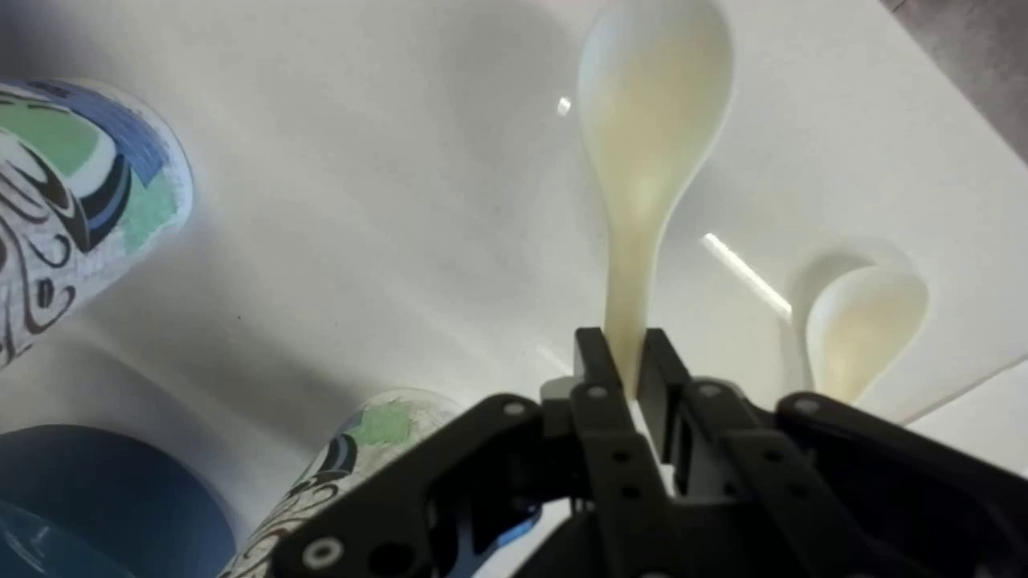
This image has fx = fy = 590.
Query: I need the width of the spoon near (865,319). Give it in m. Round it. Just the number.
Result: 0.05
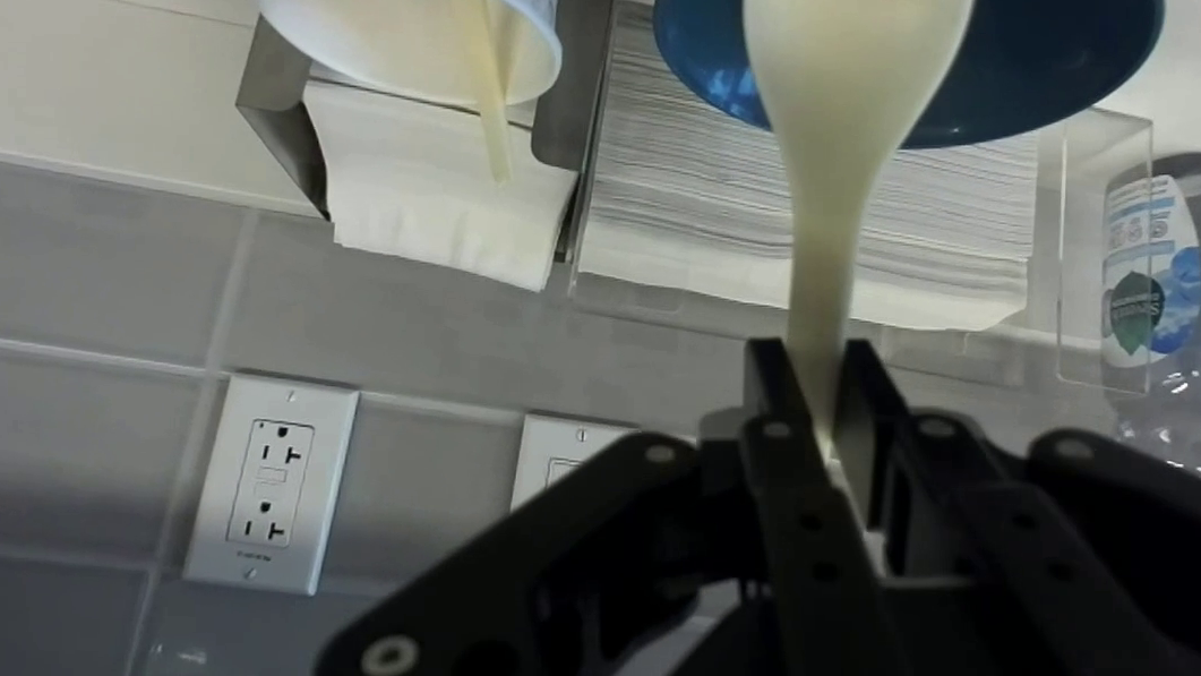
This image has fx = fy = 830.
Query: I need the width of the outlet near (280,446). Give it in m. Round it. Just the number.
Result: 0.07
